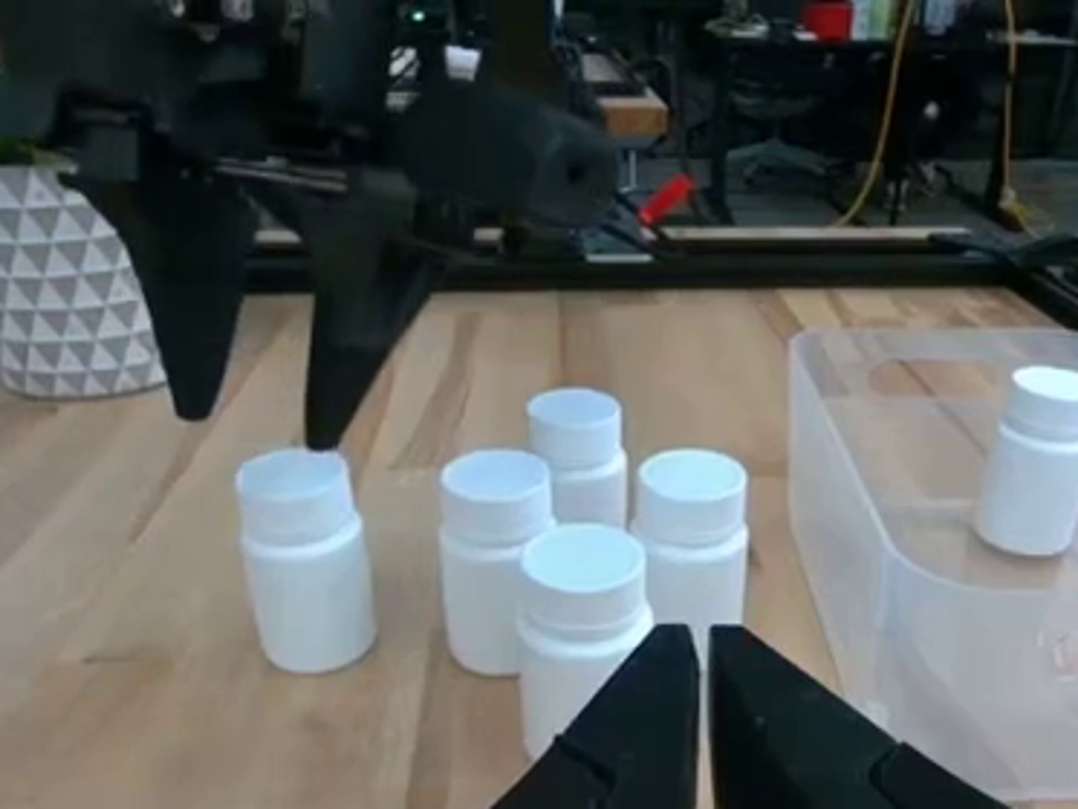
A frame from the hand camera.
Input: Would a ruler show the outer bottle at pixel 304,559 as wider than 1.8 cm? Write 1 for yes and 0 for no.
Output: 1
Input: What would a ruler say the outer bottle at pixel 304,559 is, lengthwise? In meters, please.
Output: A ruler laid along the outer bottle at pixel 304,559 would read about 0.078 m.
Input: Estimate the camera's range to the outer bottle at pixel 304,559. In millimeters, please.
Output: The outer bottle at pixel 304,559 sits 304 mm from the camera.
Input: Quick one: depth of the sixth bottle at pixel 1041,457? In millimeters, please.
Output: The camera sees the sixth bottle at pixel 1041,457 at a depth of 365 mm.
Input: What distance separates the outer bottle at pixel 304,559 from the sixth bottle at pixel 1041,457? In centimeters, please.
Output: Between the outer bottle at pixel 304,559 and the sixth bottle at pixel 1041,457, the distance is 27.5 cm.
